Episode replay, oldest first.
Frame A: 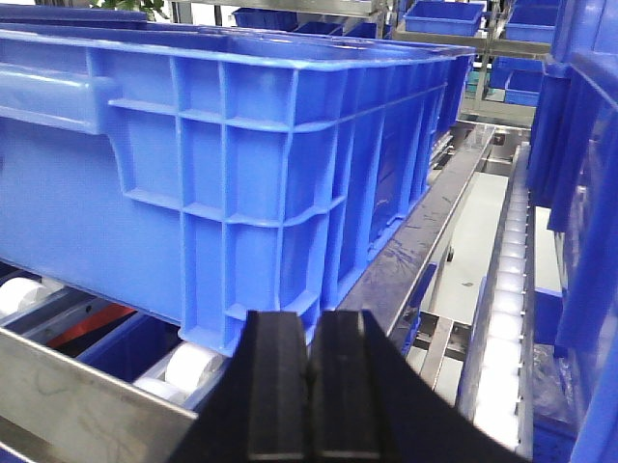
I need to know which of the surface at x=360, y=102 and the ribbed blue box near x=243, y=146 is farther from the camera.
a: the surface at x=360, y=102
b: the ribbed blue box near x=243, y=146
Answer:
a
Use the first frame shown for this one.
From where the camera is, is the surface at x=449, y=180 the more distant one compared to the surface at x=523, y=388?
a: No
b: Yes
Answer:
b
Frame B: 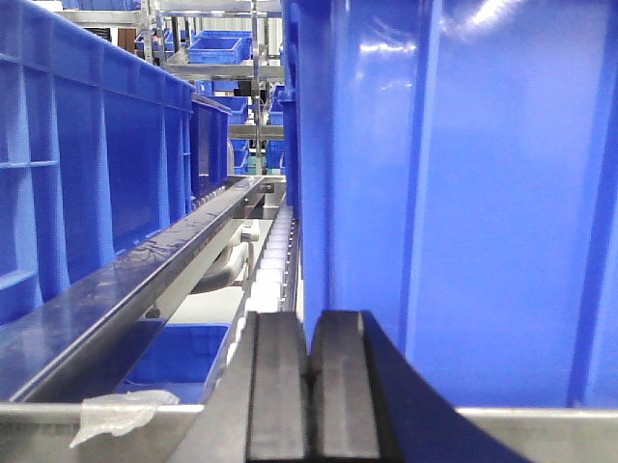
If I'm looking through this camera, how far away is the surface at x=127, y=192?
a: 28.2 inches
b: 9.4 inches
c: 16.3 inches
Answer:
c
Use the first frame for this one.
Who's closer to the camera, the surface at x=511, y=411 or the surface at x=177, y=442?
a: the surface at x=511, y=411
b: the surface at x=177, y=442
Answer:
b
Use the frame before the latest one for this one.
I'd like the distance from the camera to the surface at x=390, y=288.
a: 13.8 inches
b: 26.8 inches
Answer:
a
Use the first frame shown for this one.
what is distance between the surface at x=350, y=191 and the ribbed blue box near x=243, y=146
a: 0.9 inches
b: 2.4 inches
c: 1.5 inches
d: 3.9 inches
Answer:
d
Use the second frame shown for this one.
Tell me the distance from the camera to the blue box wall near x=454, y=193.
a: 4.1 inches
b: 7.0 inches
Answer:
b
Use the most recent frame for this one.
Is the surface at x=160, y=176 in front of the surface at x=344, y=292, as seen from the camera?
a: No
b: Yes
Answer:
a
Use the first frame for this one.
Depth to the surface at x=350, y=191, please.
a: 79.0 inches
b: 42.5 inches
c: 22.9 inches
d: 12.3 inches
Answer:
d
